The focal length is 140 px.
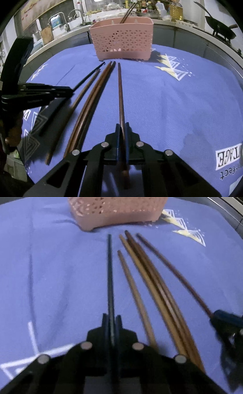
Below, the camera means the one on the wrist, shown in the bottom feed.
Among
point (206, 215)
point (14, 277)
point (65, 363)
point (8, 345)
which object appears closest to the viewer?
point (65, 363)

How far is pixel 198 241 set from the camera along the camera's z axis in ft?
0.748

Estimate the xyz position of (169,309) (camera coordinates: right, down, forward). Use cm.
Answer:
(5.2, 1.5, 14.4)

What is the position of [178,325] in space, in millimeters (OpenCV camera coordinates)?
(62, 33, 138)

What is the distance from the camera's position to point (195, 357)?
0.406ft

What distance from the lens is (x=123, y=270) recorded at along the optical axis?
0.520 feet

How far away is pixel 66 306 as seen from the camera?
0.125 m

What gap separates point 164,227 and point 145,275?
13.3 centimetres

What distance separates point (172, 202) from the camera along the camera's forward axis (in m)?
0.323

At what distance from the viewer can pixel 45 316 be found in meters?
0.115

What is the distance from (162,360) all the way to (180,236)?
0.224 meters

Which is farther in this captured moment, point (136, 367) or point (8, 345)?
point (8, 345)

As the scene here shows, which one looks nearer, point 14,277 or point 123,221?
point 14,277

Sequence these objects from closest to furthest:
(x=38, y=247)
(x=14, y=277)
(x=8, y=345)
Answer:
(x=8, y=345) → (x=14, y=277) → (x=38, y=247)

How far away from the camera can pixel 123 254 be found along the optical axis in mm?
170

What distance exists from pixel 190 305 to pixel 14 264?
22.7cm

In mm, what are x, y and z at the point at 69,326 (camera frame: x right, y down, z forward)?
(-47, 28, 118)

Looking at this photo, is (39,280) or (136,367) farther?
(39,280)

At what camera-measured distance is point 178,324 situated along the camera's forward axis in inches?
5.45

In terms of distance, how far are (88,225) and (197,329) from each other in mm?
198

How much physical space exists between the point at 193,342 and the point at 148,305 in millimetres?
66

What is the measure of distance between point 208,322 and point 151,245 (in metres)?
0.135

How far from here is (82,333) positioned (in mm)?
118
